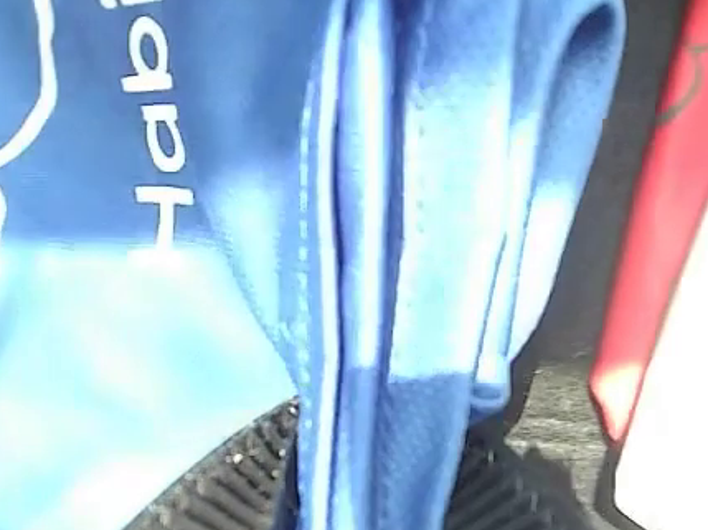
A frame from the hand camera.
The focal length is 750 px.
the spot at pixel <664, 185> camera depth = 8 inches.
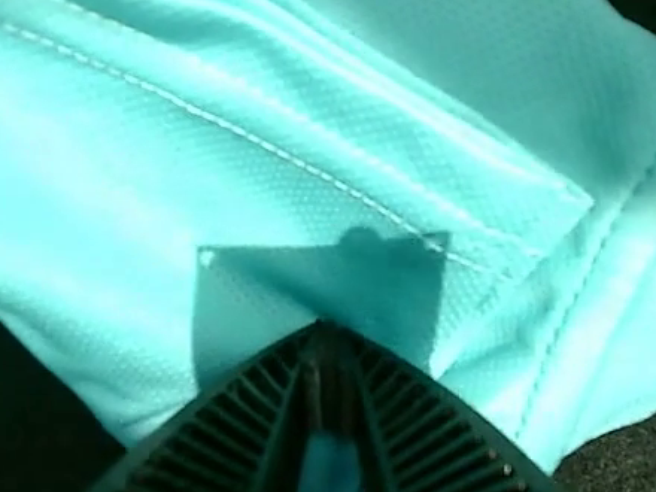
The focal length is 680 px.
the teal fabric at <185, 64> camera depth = 5 inches.
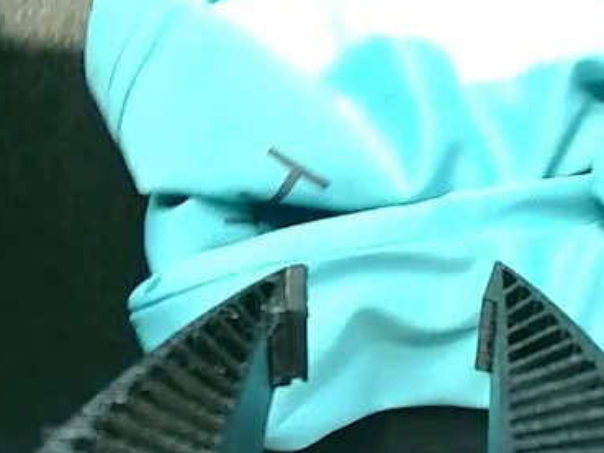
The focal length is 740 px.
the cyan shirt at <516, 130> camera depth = 8 inches.
